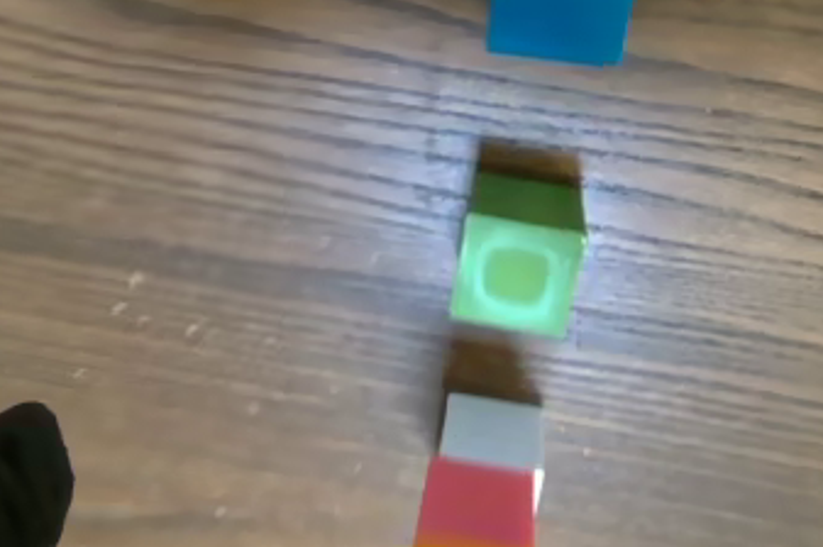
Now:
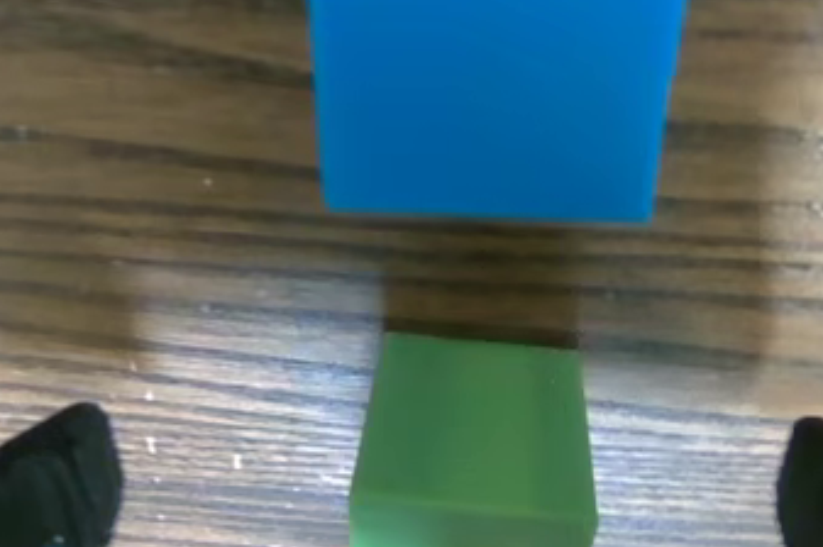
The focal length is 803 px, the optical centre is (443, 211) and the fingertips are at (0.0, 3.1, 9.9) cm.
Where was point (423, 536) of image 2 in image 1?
[501, 235]
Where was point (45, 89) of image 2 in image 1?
[327, 15]
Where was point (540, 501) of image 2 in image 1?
[561, 225]
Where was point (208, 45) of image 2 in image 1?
[414, 0]
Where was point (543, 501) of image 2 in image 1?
[562, 223]
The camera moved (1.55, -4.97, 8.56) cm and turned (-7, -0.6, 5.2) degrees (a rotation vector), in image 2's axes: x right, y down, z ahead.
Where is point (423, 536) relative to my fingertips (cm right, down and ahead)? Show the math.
In image 1: (501, 235)
Lens distortion: small
Corrected for the turn = (501, 235) rotated by (7, 0.6, -5.2) degrees = (507, 131)
Disparity in y = 131 - 536 = -405 px
Pixels from centre = 131 - 211 = -80 px
Depth = (focal length * move down - pixels from centre * move ahead) / disparity = (803 * (-4.97) - (-80) * 8.56) / (-405) = (-3990.91 - (-684.8)) / (-405) = -3306.11 / (-405) = 8.2 cm
Right of the camera = (x - centre x) * depth / focal length = (423 - 443) * 8.2 / 803 = -0.2 cm
Down from the camera = (y - centre y) * depth / focal length = (536 - 211) * 8.2 / 803 = 3.3 cm
Offset = (right, down, depth) - fingertips = (-0.2, 3.3, 8.2) - (0.0, 3.1, 9.9) = (-0.2, 0.2, -1.7) cm
Between the fingers? yes
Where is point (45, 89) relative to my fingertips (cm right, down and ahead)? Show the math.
In image 1: (327, 15)
Lens distortion: small
Corrected for the turn = (327, 15) rotated by (7, 0.6, -5.2) degrees = (309, -81)
Disparity in x = 309 - 45 = 264 px
Pixels from centre = 309 - 443 = -134 px
Depth = (focal length * move right - pixels from centre * move ahead) / disparity = (803 * 1.55 - (-134) * 8.56) / 264 = (1244.65 - (-1147.04)) / 264 = 2391.69 / 264 = 9.1 cm
Right of the camera = (x - centre x) * depth / focal length = (45 - 443) * 9.1 / 803 = -4.5 cm
Down from the camera = (y - centre y) * depth / focal length = (89 - 211) * 9.1 / 803 = -1.4 cm
Offset = (right, down, depth) - fingertips = (-4.5, -1.4, 9.1) - (0.0, 3.1, 9.9) = (-4.5, -4.5, -0.8) cm
Between the fingers? no
